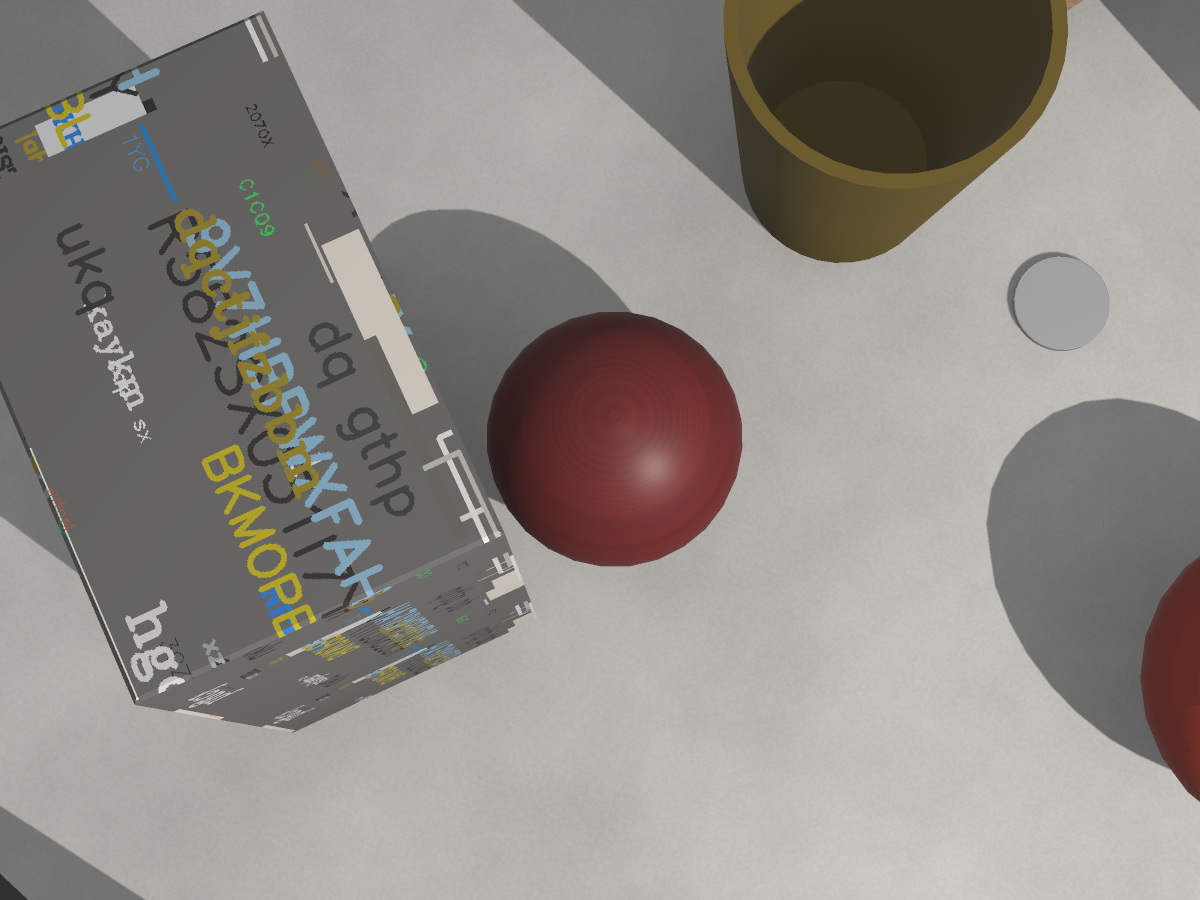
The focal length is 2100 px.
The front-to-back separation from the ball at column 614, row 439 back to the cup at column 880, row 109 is 6.6 cm.
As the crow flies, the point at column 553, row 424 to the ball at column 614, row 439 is 1.4 cm.
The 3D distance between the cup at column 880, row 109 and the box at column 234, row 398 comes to 22.9 cm.
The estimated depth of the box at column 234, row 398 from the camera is 32.6 cm.
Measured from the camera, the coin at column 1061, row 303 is 49.8 cm away.
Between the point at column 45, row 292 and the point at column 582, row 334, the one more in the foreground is the point at column 45, row 292.
